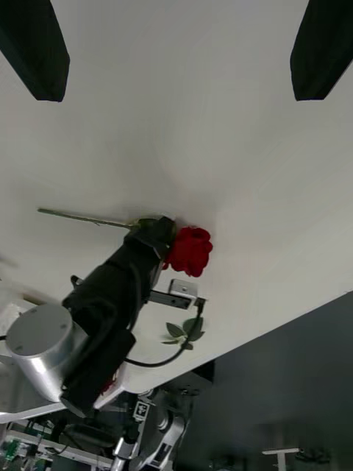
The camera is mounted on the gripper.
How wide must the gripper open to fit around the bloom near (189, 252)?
2.6 in
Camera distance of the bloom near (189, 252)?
17.4 in
